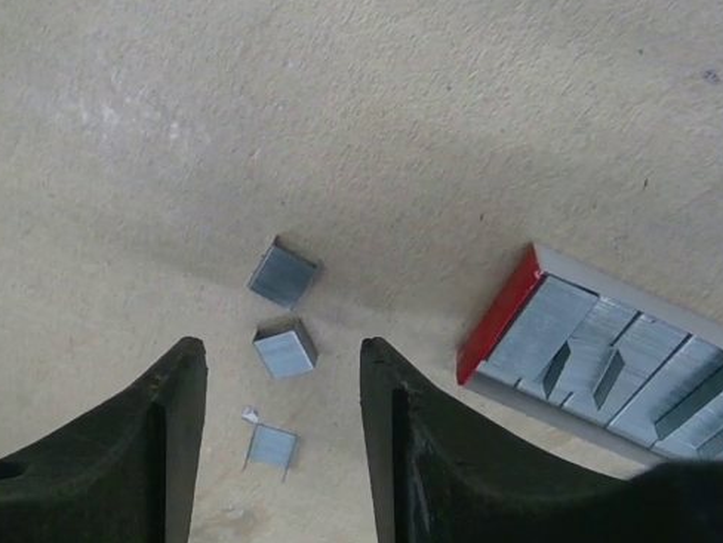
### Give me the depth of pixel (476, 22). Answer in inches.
5 in

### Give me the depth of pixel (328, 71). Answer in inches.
5 in

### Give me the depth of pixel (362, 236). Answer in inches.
6 in

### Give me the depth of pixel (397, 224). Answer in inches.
6 in

